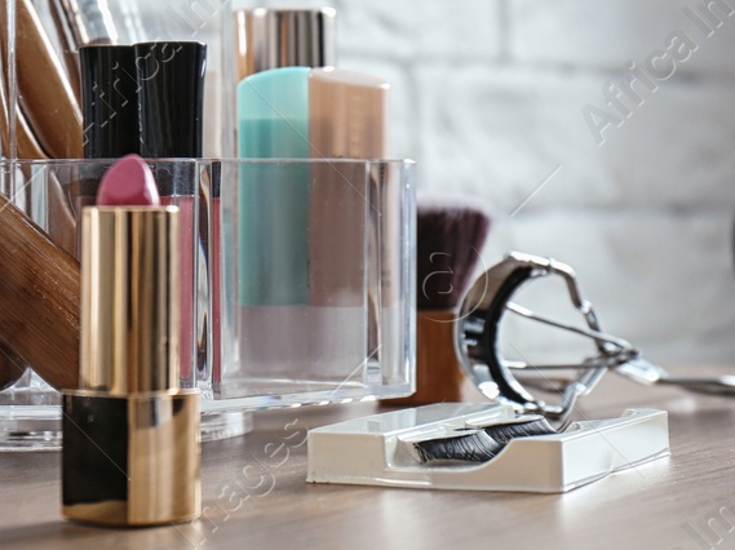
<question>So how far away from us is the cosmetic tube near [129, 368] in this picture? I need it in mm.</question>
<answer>480mm.</answer>
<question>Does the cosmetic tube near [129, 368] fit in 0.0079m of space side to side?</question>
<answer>No.</answer>
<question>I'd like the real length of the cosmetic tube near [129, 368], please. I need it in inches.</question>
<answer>2.6in.</answer>
